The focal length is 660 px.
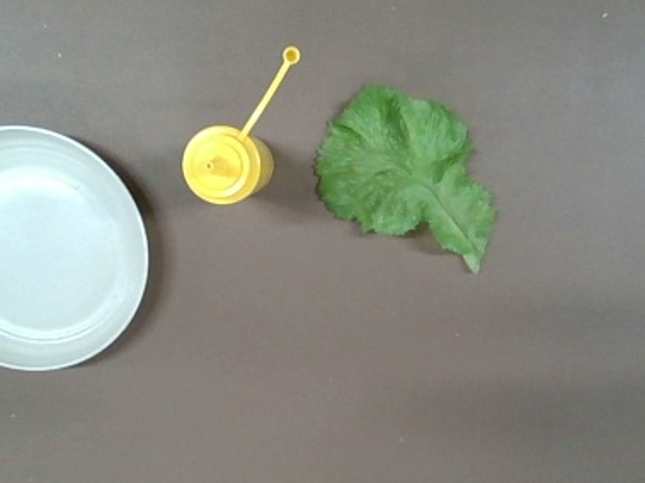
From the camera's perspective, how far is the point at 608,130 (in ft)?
1.781

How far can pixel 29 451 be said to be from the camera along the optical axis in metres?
0.570

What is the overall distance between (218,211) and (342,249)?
10.7cm

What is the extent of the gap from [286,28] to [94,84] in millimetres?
160

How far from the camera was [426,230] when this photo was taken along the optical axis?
551mm

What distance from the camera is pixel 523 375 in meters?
0.565

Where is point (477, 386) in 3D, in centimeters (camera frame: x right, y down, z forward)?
(13.5, 12.7, 56.6)

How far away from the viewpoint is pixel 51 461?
0.571 meters

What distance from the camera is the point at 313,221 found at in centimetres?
55.0

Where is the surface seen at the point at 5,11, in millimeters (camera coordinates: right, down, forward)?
(-250, -181, 529)

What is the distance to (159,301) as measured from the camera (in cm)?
55.6

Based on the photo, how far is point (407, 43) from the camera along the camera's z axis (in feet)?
1.755

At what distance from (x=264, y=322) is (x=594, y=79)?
0.334 m

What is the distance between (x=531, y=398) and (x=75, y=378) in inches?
15.69

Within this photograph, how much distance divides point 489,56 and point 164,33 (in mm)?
258

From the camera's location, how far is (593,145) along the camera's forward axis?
1.786ft

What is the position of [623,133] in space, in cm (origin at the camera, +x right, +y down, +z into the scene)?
(24.5, -8.7, 54.3)

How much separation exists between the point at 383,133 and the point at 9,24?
30.9cm
